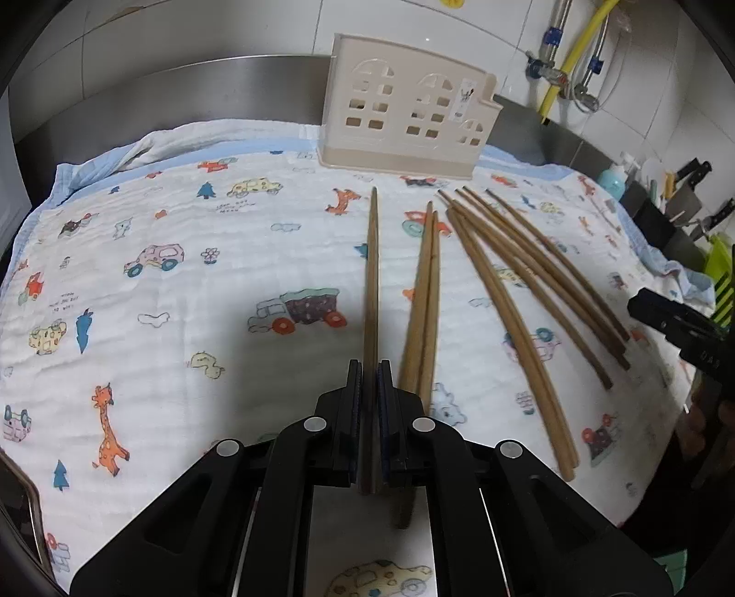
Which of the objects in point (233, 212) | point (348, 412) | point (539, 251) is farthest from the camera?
point (539, 251)

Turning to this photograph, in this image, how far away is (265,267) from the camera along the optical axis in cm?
16.9

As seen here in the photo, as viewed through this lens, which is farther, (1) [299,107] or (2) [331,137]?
(1) [299,107]

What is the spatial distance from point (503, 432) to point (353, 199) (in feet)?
0.689

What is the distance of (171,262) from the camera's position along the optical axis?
0.512 ft

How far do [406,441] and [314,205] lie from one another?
195 mm

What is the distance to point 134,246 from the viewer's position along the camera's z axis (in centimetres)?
15.7

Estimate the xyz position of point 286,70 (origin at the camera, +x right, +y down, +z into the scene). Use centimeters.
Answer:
(-10.1, -27.1, 24.7)

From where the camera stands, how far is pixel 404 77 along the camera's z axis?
0.201 metres

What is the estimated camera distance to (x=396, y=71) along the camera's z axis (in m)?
0.195

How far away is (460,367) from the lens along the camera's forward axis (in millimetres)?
152

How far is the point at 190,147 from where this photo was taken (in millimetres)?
247

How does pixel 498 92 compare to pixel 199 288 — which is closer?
pixel 199 288

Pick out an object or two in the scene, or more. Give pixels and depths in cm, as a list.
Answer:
- single wooden chopstick (371, 284): 17.5 cm
- beige utensil holder (404, 105): 22.6 cm
- printed cloth (184, 275): 15.2 cm

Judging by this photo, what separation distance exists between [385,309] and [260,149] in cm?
24.4

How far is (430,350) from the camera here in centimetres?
15.2

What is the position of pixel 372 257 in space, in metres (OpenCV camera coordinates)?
(0.001, -0.026, 0.190)

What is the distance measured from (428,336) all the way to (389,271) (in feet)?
0.177
